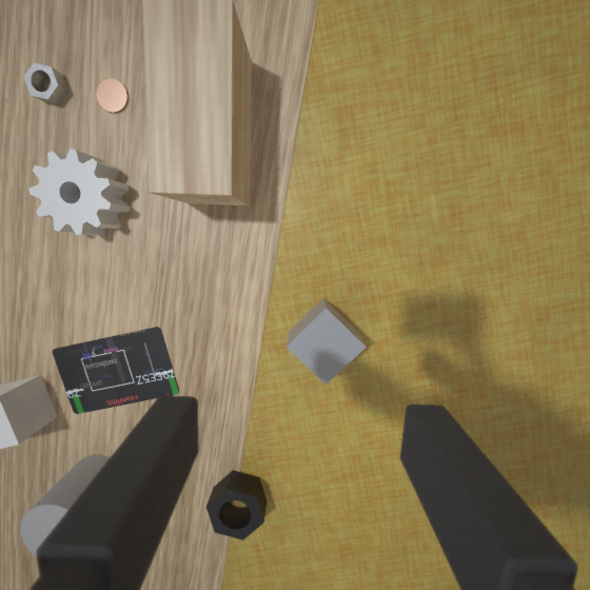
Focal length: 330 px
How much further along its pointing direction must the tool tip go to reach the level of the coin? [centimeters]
16.2

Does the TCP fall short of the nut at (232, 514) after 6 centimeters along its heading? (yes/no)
Yes

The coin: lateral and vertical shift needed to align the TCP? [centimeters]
left 12.0 / up 13.6

